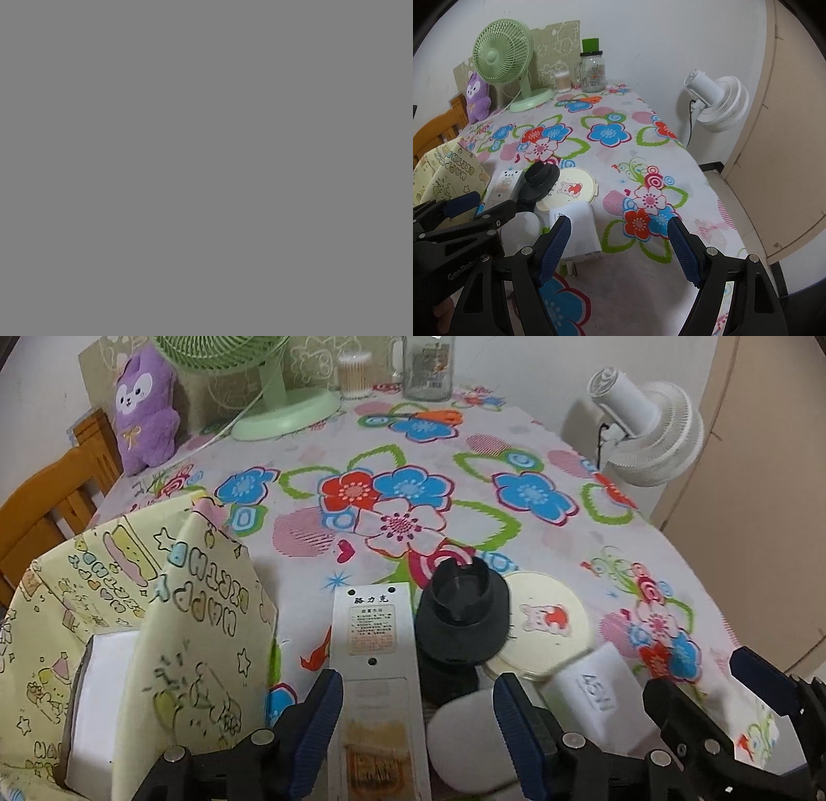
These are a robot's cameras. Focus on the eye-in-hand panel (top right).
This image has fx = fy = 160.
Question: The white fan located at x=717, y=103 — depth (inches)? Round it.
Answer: ~19 inches.

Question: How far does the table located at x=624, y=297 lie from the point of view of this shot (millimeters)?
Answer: ~116 millimeters.

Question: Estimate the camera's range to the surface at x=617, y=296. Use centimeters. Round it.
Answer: ~12 centimeters.

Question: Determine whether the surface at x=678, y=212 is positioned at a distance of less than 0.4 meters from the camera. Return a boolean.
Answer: True

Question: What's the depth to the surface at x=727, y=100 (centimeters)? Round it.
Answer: ~45 centimeters.

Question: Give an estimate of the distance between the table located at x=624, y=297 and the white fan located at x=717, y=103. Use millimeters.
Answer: ~675 millimeters.

